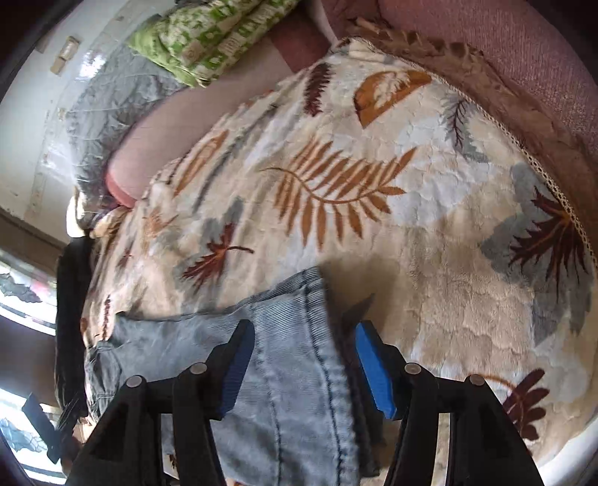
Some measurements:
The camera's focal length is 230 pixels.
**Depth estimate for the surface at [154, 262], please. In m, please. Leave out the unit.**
0.315

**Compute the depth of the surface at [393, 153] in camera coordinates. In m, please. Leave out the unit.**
0.199

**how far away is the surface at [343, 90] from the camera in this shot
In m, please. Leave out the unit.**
0.271

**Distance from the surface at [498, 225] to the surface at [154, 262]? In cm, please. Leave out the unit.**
43.4

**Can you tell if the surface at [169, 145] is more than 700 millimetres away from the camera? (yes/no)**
No.

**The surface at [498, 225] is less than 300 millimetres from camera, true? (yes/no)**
Yes.

